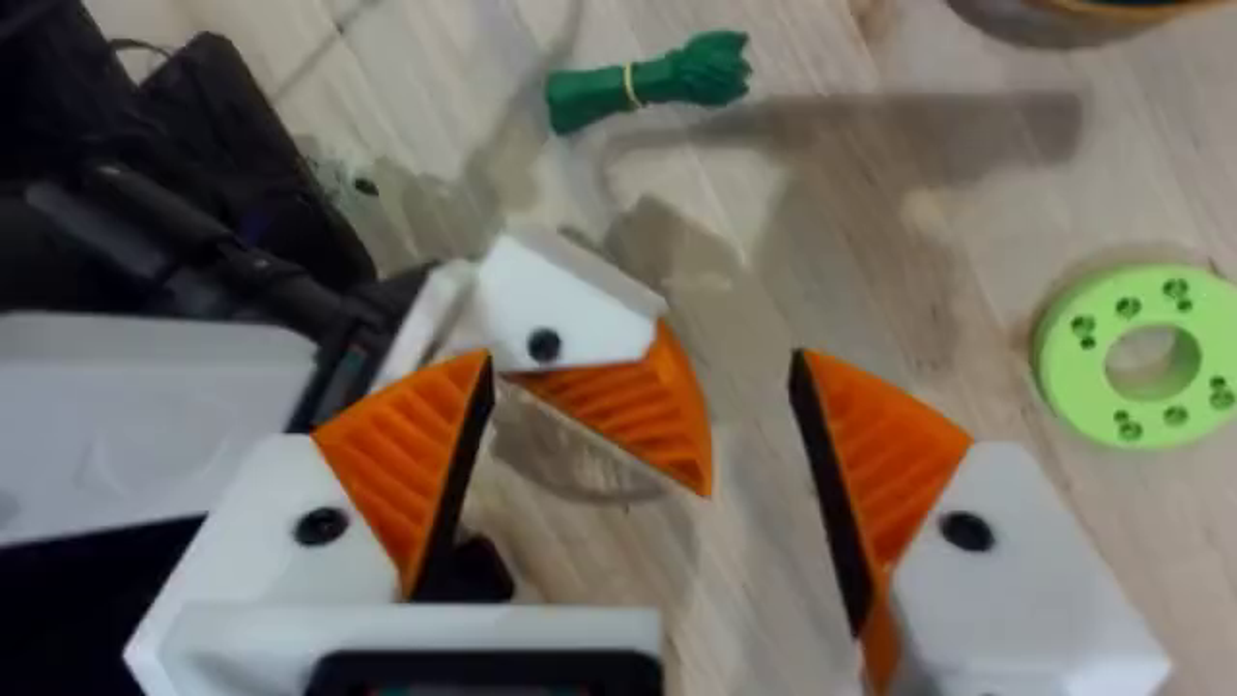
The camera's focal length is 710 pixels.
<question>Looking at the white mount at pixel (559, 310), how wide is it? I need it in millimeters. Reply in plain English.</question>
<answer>The white mount at pixel (559, 310) is approximately 50 millimeters in width.</answer>
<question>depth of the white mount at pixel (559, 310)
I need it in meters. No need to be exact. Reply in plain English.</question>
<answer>From where the picture was taken, the white mount at pixel (559, 310) is about 0.19 meters away.</answer>
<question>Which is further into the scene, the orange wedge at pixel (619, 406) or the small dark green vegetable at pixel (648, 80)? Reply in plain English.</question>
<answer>Between the small dark green vegetable at pixel (648, 80) and the orange wedge at pixel (619, 406), the one that lies farther from the camera is the small dark green vegetable.</answer>
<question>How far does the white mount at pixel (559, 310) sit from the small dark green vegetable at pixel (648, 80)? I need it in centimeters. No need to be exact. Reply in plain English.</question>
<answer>The actual distance between the small dark green vegetable at pixel (648, 80) and the white mount at pixel (559, 310) is close to 17 centimeters.</answer>
